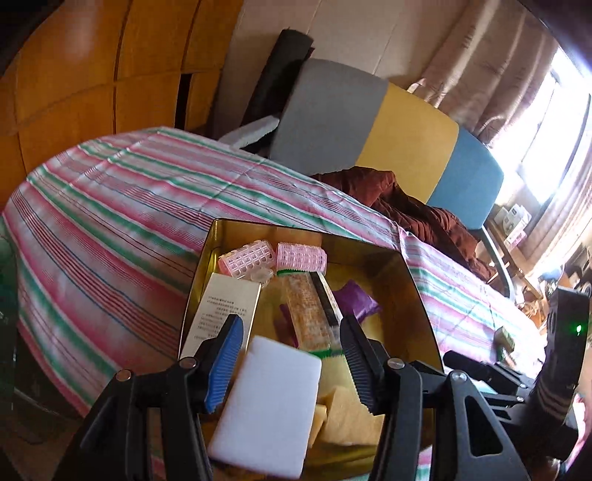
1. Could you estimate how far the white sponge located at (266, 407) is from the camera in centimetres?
Roughly 12.1 cm from the viewpoint.
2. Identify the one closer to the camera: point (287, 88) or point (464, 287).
Point (464, 287) is closest.
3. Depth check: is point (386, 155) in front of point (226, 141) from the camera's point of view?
No
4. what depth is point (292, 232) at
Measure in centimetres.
I'd estimate 29.6 cm.
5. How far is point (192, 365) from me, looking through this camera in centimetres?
About 7.4 cm from the camera.
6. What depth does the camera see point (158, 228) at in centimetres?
It's about 29.7 cm away.
